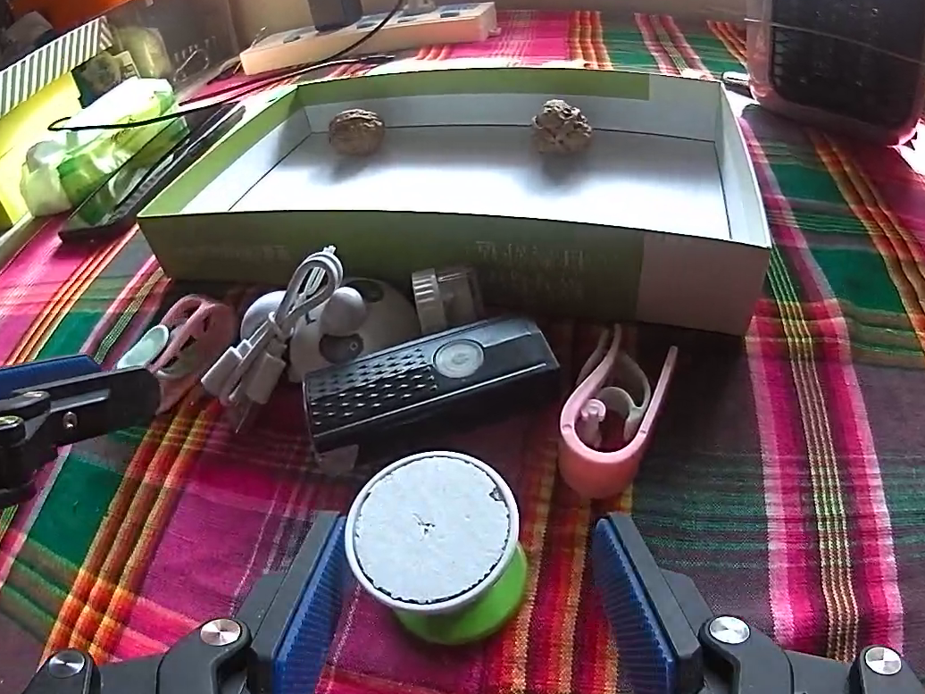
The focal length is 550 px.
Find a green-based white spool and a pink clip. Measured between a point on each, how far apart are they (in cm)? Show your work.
Green-based white spool: pixel (429, 534), depth: about 10.0 cm
Pink clip: pixel (598, 473), depth: about 12.4 cm
Gap across the image: about 3.8 cm
Depth gap = 12.4 - 10.0 = 2.4 cm
Distance = sqrt(gap across the image^2 + depth gap^2) = sqrt(3.8^2 + 2.4^2) = 4.5 cm
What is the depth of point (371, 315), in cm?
16.1
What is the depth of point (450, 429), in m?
0.138
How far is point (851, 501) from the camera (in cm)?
12.0
